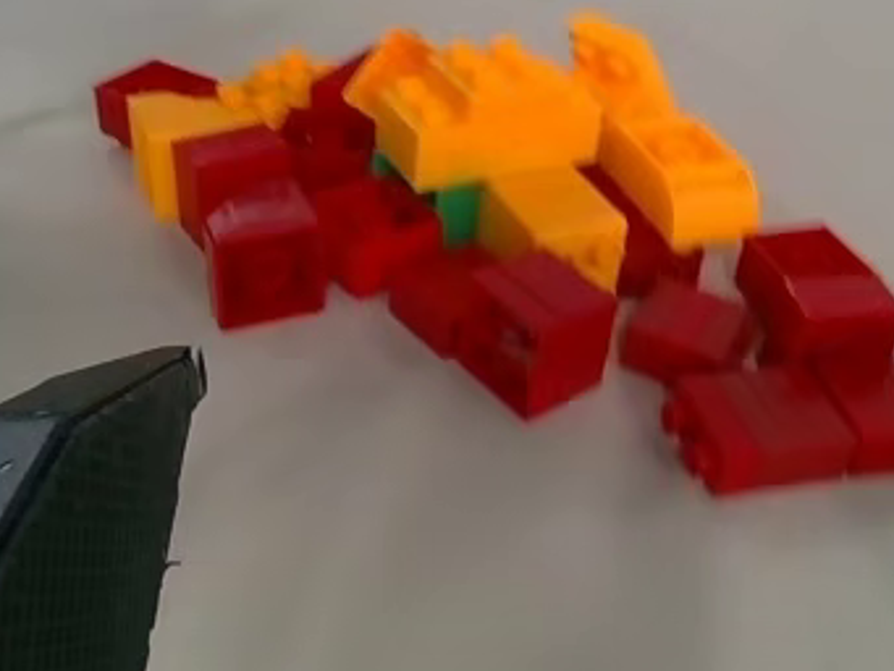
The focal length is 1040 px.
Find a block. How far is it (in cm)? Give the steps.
Pixel: (751, 428)
Opposite edges: (677, 440), (841, 416)
Size in the image = √((841 - 677)² + (440 - 416)²) = 166 px
Real size ≈ 4.3 cm
Depth = focal length × real size / size in the image = 1040 × 4.3 / 166 = 26.9 cm
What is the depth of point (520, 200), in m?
0.302
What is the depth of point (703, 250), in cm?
32.4
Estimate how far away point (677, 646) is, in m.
0.219
